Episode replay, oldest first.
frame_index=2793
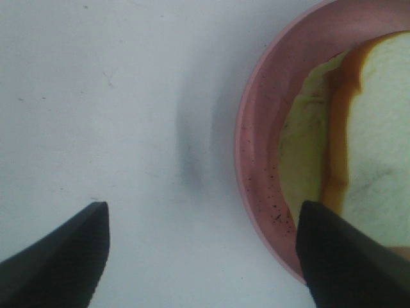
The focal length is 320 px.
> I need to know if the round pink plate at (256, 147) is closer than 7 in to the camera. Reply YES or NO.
NO
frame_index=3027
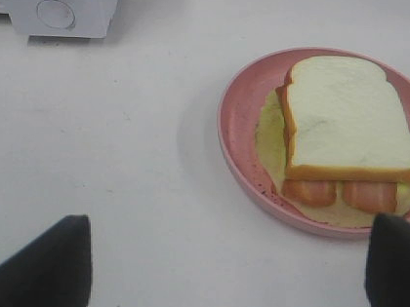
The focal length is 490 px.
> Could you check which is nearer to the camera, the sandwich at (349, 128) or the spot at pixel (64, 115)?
The sandwich at (349, 128)
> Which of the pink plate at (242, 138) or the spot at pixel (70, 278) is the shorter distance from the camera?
The spot at pixel (70, 278)
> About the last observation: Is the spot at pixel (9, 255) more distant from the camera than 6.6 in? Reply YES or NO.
YES
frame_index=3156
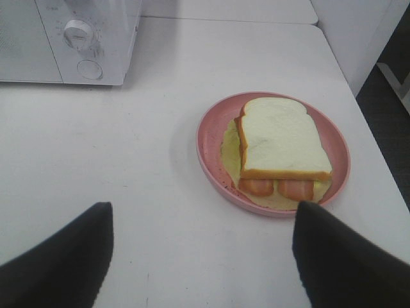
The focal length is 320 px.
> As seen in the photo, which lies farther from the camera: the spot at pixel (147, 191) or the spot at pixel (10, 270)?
The spot at pixel (147, 191)
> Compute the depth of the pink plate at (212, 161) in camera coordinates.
Approx. 17.0 in
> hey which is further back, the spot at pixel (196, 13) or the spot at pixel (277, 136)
The spot at pixel (196, 13)
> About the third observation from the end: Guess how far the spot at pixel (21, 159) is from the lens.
Approx. 8.8 in
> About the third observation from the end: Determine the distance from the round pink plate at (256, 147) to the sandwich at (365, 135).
Approx. 2.7 in
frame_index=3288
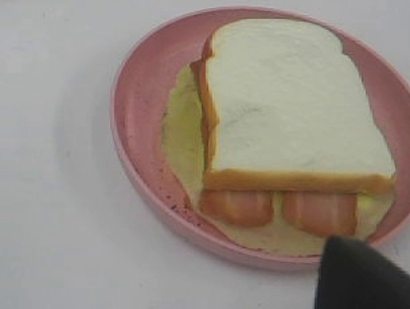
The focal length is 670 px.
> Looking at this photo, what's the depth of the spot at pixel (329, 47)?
Approx. 17.8 in
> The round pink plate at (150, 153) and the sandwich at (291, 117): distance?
Approx. 3.6 in
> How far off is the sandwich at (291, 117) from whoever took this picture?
Approx. 16.1 in
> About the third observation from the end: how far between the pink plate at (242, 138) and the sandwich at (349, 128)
Approx. 3.8 in
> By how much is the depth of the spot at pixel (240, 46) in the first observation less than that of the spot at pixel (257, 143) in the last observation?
6.1 in
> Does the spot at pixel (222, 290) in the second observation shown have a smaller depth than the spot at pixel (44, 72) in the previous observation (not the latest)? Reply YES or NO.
YES
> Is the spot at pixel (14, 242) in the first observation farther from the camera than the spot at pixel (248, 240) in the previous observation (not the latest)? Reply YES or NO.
NO
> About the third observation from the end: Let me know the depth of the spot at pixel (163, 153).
Approx. 17.6 in
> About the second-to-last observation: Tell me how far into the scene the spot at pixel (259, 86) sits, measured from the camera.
Approx. 22.1 in
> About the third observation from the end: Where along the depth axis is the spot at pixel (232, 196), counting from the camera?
Approx. 16.5 in
